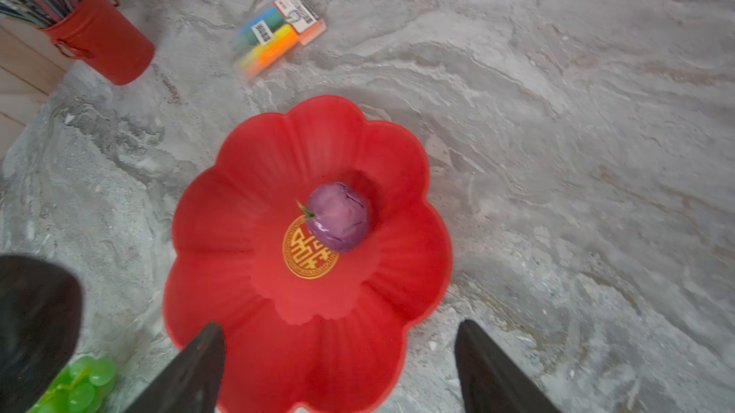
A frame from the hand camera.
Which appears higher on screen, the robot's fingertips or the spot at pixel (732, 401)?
the robot's fingertips
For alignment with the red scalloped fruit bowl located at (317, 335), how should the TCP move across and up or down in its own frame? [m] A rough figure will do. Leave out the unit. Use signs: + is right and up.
[-0.02, -0.15]
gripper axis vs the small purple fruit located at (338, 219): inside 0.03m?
no
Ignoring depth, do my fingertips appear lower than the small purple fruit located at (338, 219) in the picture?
yes
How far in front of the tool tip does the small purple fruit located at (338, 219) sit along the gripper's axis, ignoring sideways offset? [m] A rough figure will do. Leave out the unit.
0.15
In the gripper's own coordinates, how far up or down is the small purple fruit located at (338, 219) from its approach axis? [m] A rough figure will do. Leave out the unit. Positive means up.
-0.07
